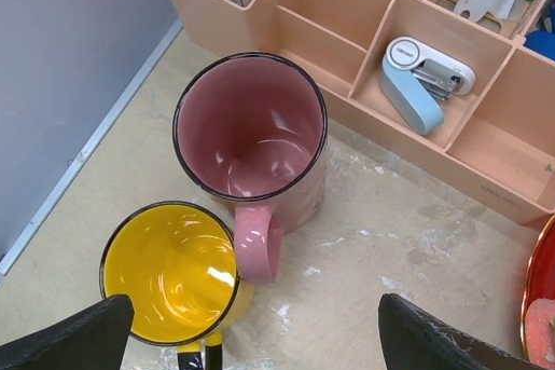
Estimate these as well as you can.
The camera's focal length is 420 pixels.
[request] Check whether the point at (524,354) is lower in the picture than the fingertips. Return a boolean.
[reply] True.
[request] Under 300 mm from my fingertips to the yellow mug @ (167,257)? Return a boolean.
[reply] true
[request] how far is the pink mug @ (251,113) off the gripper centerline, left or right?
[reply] Should be 8 mm to the left.
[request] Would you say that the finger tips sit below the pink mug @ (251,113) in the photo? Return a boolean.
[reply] True.
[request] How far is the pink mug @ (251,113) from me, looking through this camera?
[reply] Roughly 288 mm from the viewpoint.
